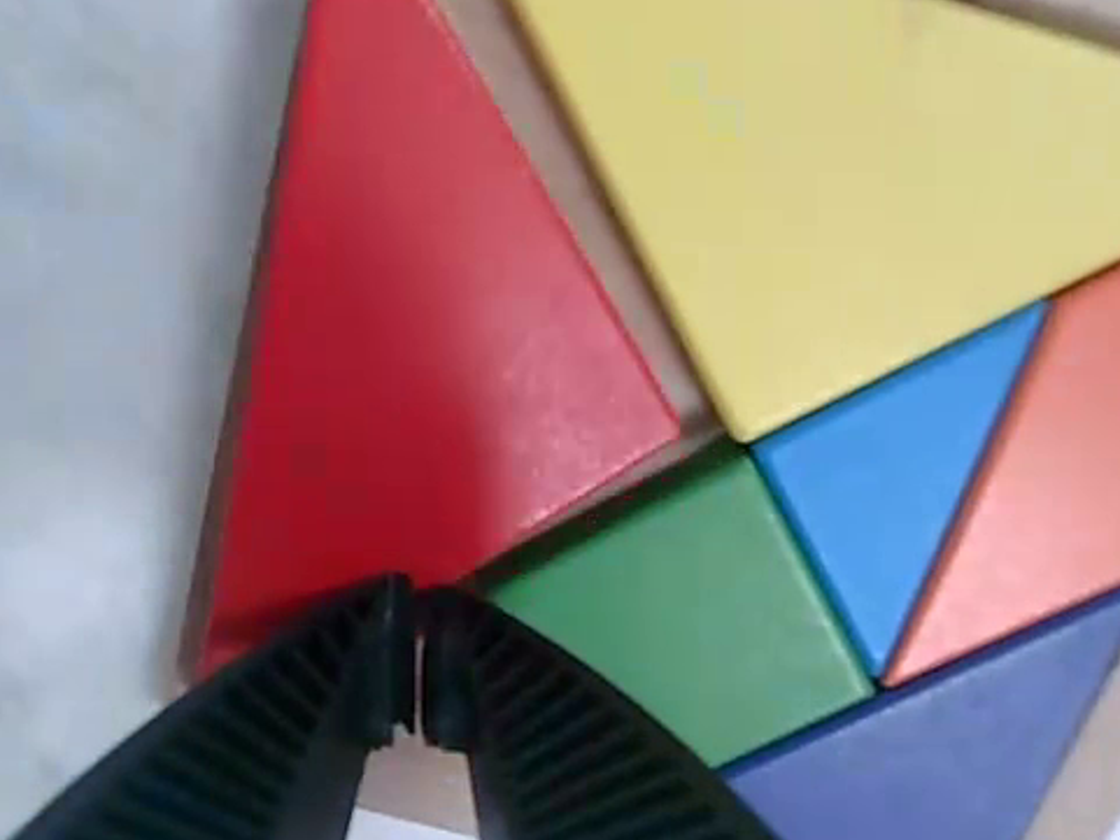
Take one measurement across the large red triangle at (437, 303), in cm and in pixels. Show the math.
True span ≈ 4.0 cm
Edges: (262, 274), (627, 336)
Apparent span = √((627 − 262)² + (336 − 274)²) = 370 px
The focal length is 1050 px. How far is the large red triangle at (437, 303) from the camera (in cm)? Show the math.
Distance from the camera = focal length × true span / apparent span = 1050 × 4.0 / 370 = 11.4 cm
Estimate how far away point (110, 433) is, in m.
0.123
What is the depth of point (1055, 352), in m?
0.111
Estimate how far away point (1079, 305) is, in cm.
11.0
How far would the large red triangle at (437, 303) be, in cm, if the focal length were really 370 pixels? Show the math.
Distance from the camera = focal length × true span / apparent span = 370 × 4.0 / 370 = 4.0 cm
